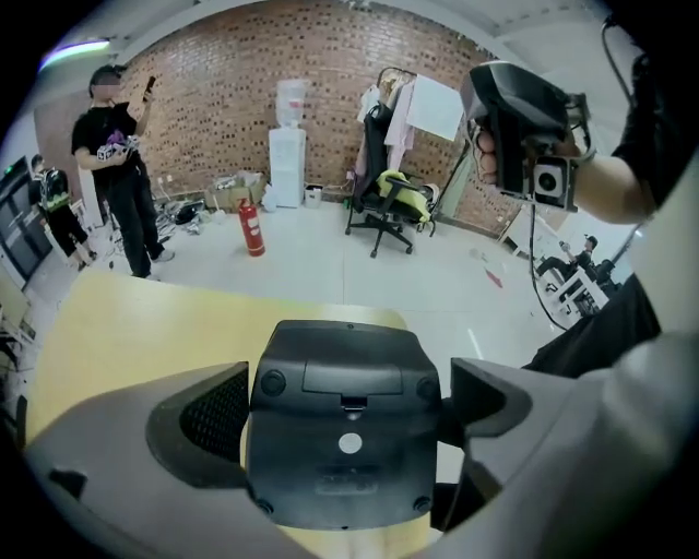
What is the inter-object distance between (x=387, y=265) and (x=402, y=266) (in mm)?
143

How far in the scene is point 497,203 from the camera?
72.27 inches

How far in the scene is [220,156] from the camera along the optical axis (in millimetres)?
1459

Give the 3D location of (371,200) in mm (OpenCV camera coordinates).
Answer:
(142, -649, 1228)

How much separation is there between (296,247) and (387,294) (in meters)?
0.868

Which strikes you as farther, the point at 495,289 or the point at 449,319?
the point at 495,289

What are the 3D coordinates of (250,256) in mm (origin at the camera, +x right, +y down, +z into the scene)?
(-862, -216, 1239)

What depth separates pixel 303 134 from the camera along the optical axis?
1.346 meters

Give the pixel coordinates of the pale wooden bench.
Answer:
(132, 329)

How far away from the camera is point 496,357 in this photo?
947mm

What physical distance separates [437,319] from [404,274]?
0.456 metres

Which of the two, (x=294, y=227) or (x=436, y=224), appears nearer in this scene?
(x=294, y=227)

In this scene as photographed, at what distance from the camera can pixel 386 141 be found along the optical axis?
1139mm

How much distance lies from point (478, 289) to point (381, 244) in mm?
1072

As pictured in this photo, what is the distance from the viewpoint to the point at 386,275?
4.345 feet

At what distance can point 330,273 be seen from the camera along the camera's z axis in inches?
49.25

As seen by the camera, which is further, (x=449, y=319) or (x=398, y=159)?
(x=398, y=159)

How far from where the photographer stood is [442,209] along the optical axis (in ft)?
5.984
